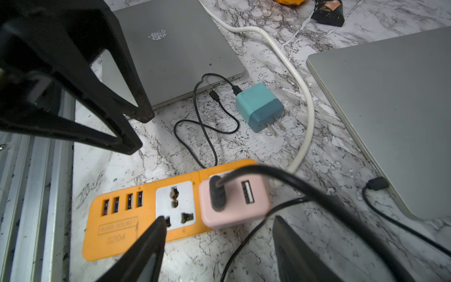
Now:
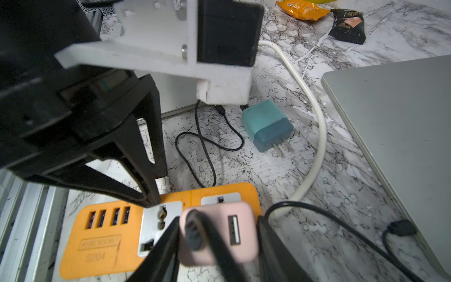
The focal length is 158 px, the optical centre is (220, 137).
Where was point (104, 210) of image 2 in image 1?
[117, 197]
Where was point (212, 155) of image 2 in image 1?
[210, 139]
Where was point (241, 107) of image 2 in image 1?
[234, 92]
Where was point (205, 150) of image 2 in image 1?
[205, 134]
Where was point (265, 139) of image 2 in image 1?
[259, 119]
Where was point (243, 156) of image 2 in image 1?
[240, 137]
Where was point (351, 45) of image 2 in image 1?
[331, 28]
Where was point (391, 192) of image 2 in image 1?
[369, 155]
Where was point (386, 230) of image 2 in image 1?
[365, 187]
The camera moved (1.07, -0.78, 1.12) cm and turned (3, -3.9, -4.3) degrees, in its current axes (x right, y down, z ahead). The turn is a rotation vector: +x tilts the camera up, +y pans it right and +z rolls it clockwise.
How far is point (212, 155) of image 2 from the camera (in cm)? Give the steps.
Same point in image 1: (210, 139)
Lens distortion: small
Corrected for the turn = (210, 139) rotated by (-3, 3.9, 4.3) degrees = (220, 147)
Parallax in x = 220 - 212 = 8 px, too small to triangulate
Depth by eye ≈ 19.1 cm
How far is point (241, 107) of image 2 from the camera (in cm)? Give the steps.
Same point in image 1: (234, 92)
Lens distortion: small
Corrected for the turn = (234, 92) rotated by (-3, 3.9, 4.3) degrees = (248, 102)
Parallax in x = 248 - 241 = 7 px, too small to triangulate
Depth by eye ≈ 22.3 cm
